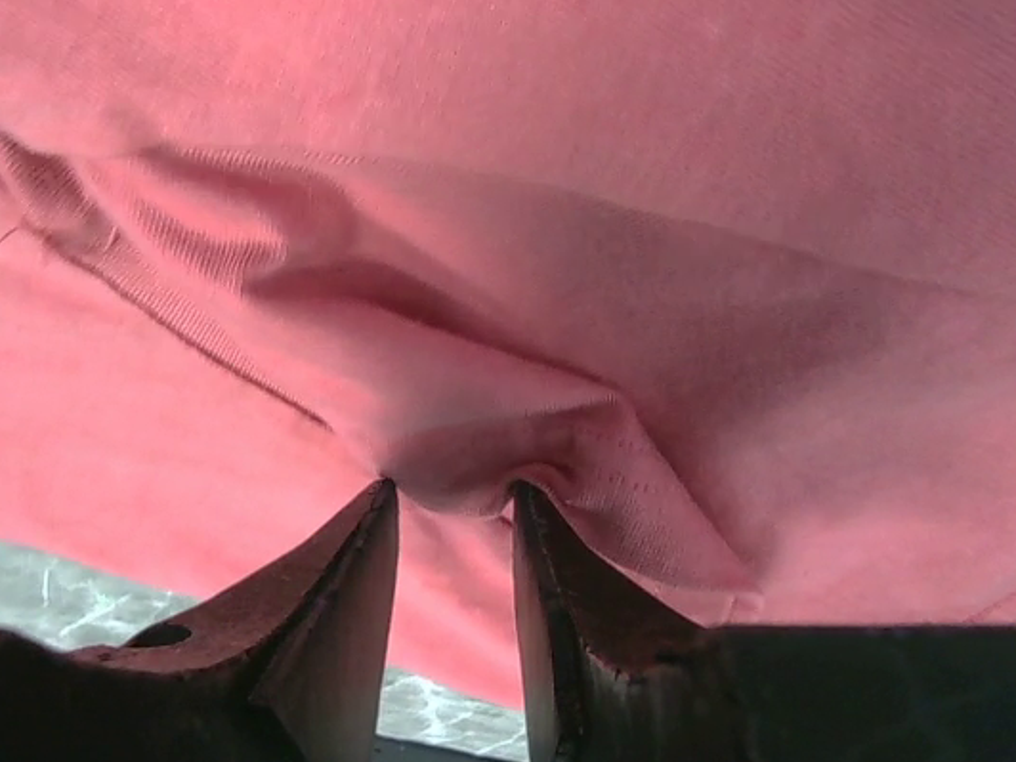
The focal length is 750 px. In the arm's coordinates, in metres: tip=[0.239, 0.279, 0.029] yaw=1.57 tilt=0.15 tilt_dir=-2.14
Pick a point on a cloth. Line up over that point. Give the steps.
Cloth: at (678, 237)
Going straight down, the gripper lands at: (452, 498)
Gap right in the picture ≈ 0.034 m
Gap up in the picture ≈ 0.059 m
Picture right, in the arm's axes = (cos(yaw), sin(yaw)) = (cos(1.57), sin(1.57)) = (0.001, 1.000)
Picture up, in the arm's axes = (-sin(yaw), cos(yaw)) = (-1.000, 0.001)
Move = gap right × picture right + gap up × picture up = 0.034 × (0.001, 1.000) + 0.059 × (-1.000, 0.001) = (-0.059, 0.034) m
Target = tip + move = (0.239, 0.279) + (-0.059, 0.034) = (0.180, 0.313) m
Length of the move = √((-0.059)² + 0.034²) = 0.068 m
Lined up already (within 0.02 m)? 0.068 ≥ 0.02, so no
